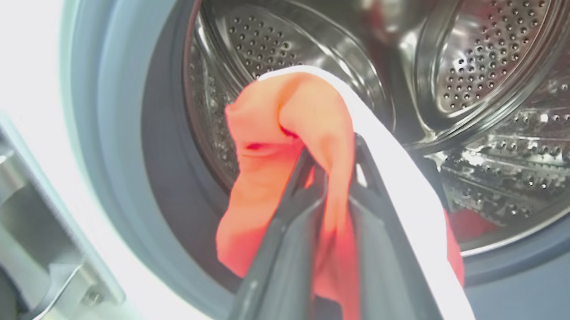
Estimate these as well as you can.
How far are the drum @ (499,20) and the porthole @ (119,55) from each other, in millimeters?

508 millimeters.

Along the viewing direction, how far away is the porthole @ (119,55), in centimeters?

14.7 centimeters.

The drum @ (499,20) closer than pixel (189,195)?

No.

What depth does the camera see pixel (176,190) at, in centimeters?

21.4 centimeters.

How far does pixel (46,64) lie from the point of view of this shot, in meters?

0.159 meters.

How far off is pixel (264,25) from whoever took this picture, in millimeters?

504 millimeters.

